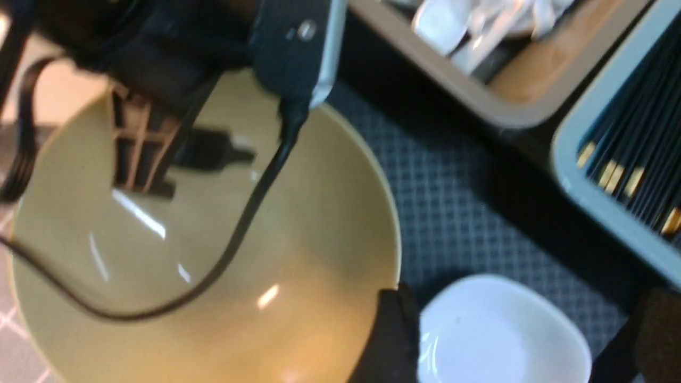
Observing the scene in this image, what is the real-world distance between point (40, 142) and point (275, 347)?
22.7 centimetres

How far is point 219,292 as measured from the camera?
0.35 metres

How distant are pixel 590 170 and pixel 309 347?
0.801 feet

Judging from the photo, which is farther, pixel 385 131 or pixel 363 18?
pixel 385 131

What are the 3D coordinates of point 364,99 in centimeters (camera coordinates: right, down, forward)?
(1.0, -7.6, 36.2)

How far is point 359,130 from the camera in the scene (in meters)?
0.36

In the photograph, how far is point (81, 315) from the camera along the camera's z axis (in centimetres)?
29.8

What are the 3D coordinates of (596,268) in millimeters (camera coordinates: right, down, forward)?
(185, 52, 365)

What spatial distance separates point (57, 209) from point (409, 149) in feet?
0.78

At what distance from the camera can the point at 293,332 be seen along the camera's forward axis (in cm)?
35.5

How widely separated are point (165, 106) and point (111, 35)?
0.124ft

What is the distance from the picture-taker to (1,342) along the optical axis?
35.4 centimetres

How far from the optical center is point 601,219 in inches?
11.07

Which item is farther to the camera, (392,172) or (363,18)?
(392,172)

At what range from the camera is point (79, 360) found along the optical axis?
0.927ft

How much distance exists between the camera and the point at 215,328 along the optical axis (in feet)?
1.14

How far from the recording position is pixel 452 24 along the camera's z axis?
33.0cm

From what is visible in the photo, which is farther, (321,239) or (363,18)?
(321,239)

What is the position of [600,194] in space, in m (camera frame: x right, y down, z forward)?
(0.145, -0.003, 0.281)

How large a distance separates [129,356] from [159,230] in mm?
89

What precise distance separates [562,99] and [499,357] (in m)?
0.19
